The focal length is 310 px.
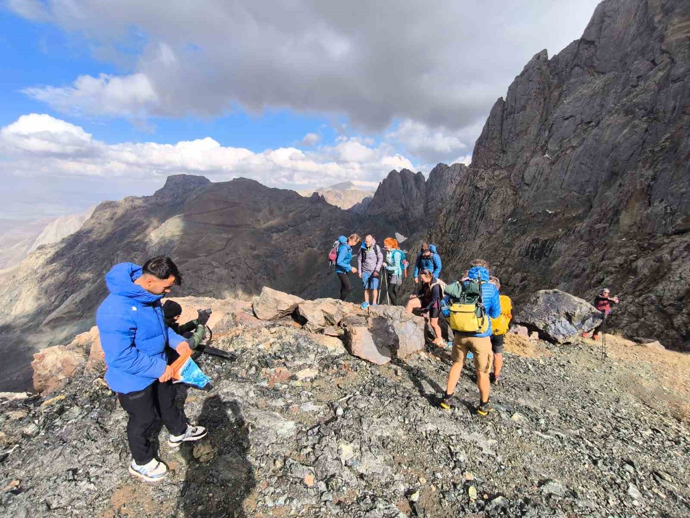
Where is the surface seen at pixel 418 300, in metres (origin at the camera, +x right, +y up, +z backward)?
(2.27, -1.28, -9.65)

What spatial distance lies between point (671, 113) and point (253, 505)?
44.4 meters

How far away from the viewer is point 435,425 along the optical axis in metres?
5.33

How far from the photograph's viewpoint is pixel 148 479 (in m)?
3.99

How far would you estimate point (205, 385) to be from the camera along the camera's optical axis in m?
5.01

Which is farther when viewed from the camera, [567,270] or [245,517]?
[567,270]

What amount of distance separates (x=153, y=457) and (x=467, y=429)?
15.7 feet

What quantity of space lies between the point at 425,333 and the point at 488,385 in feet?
10.9

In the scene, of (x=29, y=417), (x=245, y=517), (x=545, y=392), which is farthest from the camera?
(x=545, y=392)

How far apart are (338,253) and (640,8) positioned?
195 feet

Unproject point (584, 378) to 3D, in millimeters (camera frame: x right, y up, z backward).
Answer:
(6279, -3136, -8195)

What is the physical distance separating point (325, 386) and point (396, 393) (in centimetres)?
144

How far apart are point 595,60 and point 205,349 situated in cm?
6554

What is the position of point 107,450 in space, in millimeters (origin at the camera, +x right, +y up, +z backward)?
(-3431, -2764, -4520)

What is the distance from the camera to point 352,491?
13.3 ft

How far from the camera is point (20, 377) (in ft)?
208

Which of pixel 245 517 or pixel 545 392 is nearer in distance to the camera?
pixel 245 517

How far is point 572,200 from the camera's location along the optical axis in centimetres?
3847

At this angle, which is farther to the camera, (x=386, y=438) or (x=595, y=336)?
(x=595, y=336)

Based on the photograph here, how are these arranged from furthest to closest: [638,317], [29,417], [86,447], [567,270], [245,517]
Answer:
[567,270]
[638,317]
[29,417]
[86,447]
[245,517]

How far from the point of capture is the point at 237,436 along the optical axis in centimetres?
486

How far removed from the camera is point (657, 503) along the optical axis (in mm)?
4199

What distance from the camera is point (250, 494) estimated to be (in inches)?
154
